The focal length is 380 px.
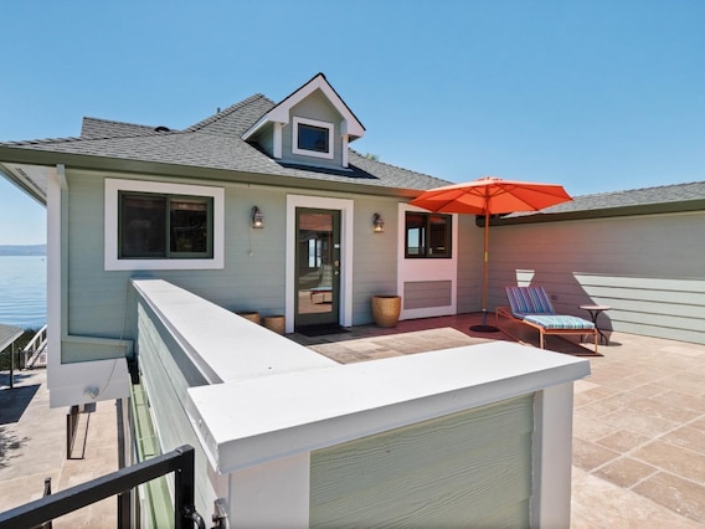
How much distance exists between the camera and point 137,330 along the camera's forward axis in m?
5.38

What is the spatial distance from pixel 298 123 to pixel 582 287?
23.5ft

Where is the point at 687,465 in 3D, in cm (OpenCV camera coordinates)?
(252, 151, 278)

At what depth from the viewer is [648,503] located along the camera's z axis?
2378 mm

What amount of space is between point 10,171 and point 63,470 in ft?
15.6

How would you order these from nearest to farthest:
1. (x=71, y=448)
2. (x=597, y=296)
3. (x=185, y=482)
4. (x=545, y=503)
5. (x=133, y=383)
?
(x=185, y=482), (x=545, y=503), (x=133, y=383), (x=71, y=448), (x=597, y=296)

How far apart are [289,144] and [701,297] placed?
830 centimetres

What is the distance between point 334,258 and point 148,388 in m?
4.34

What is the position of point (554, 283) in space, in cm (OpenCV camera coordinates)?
(464, 44, 856)

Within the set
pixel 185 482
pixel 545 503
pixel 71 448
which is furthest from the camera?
pixel 71 448

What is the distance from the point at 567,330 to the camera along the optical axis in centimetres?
606

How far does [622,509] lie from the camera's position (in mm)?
2326

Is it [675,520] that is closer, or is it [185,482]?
[185,482]

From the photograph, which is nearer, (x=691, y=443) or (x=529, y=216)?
(x=691, y=443)

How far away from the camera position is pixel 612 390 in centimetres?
425

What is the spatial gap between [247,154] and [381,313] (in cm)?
417

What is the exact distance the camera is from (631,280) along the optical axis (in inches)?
290

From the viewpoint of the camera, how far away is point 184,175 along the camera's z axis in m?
5.71

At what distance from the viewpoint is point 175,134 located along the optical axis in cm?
784

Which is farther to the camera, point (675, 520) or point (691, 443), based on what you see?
point (691, 443)

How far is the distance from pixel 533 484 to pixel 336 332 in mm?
5729

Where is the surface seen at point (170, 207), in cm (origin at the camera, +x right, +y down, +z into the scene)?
(-289, -90, 601)

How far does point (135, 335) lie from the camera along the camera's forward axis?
5.60 metres
